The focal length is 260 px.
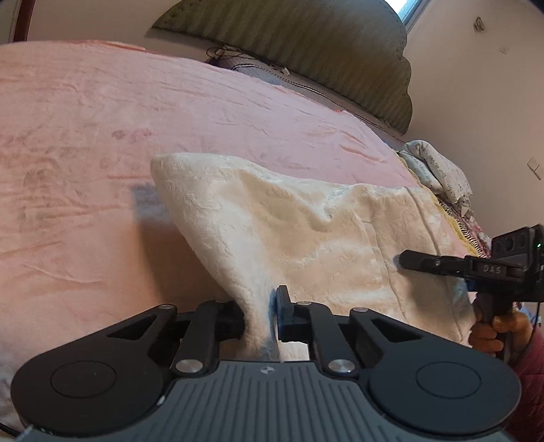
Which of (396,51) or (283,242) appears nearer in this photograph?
(283,242)

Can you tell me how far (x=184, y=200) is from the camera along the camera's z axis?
144mm

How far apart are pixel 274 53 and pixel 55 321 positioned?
1.526m

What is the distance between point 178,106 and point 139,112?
2.69 inches

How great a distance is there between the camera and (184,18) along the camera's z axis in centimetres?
92.9

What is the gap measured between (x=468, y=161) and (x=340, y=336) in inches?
87.40

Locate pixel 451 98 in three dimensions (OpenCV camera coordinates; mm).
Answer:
(1556, -1080, 1668)

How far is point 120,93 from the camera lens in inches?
10.85

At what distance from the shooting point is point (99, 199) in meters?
0.163

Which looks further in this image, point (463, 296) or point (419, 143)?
point (419, 143)

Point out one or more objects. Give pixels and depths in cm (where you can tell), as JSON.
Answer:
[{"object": "dark green headboard", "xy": [304, 55], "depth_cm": 130.5}, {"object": "bundled cloth", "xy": [440, 170], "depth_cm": 93.2}, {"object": "cream towel", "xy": [287, 223], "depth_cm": 19.6}, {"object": "dark red sleeve", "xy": [534, 379]}, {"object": "pink blanket", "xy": [95, 136], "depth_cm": 20.1}]

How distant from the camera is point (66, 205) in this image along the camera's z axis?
0.142 metres

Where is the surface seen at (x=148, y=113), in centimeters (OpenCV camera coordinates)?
(-15.0, -13.3, 27.4)

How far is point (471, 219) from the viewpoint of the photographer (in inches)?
41.39

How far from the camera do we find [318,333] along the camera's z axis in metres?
0.078

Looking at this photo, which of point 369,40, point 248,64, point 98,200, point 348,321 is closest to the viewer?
point 348,321

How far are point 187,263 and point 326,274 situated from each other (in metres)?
0.104

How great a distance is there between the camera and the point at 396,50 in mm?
1402
